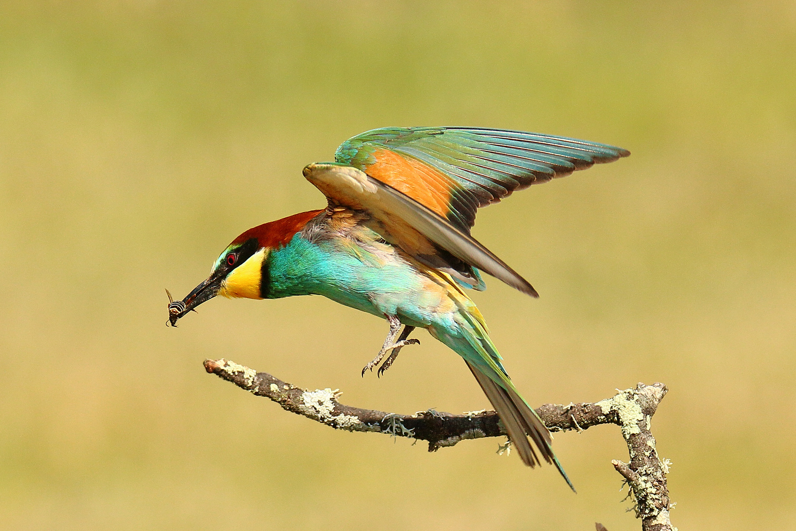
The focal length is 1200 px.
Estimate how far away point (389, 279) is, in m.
0.73
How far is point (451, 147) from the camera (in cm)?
81.3
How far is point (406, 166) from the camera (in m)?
0.78
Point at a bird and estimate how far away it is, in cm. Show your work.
Location: (409, 244)
Endpoints: (170, 299), (629, 152)
Size in pixels = sqrt((629 - 170)^2 + (299 - 152)^2) = 482 px
Real size ≈ 30.0 cm
Distance from the camera = focal length * real size / size in pixels = 1200 * 30.0 / 482 = 74.7 cm
